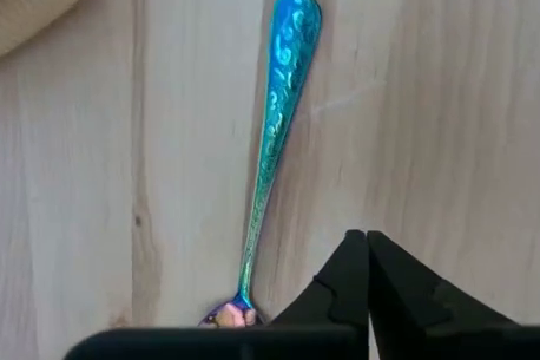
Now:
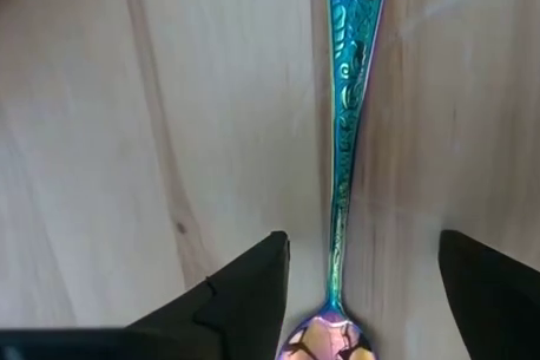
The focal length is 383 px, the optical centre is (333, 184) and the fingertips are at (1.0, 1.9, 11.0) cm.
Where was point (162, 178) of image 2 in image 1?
[131, 183]
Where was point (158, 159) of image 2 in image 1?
[131, 169]
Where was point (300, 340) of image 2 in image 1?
[213, 319]
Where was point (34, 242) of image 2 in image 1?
[15, 217]
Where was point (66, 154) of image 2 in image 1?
[61, 154]
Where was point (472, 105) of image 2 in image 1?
[352, 162]
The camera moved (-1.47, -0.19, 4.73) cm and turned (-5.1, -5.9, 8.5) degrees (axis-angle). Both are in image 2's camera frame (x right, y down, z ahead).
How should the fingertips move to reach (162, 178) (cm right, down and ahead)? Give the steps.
In image 1: (131, 183)
Lens distortion: small
Corrected for the turn = (131, 183) rotated by (5.1, 5.9, -8.5) degrees = (178, 175)
Shift in x = 178 - 162 = 16 px
Pixels from centre = 178 - 333 = -155 px
Depth = (focal length * move right - pixels from centre * move ahead) / shift = (383 * (-1.47) - (-155) * 4.73) / 16 = (-563.01 - (-733.15)) / 16 = 170.14 / 16 = 10.6 cm
Right of the camera = (x - centre x) * depth / focal length = (162 - 333) * 10.6 / 383 = -4.7 cm
Down from the camera = (y - centre y) * depth / focal length = (178 - 184) * 10.6 / 383 = -0.2 cm
Offset = (right, down, depth) - fingertips = (-4.7, -0.2, 10.6) - (1.0, 1.9, 11.0) = (-5.7, -2.1, -0.4) cm
Is that point where the fingertips would close? no
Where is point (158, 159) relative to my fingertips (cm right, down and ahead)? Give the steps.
In image 1: (131, 169)
Lens distortion: small, but the shift is too small to rely on once the turn is undone
Depth ~ 10.9 cm
Right of the camera = (x - centre x) * depth / focal length = (158 - 333) * 10.9 / 383 = -5.0 cm
Down from the camera = (y - centre y) * depth / focal length = (159 - 184) * 10.9 / 383 = -0.7 cm
Offset = (right, down, depth) - fingertips = (-5.0, -0.7, 10.9) - (1.0, 1.9, 11.0) = (-6.0, -2.6, -0.1) cm
Is that point where the fingertips would close? no
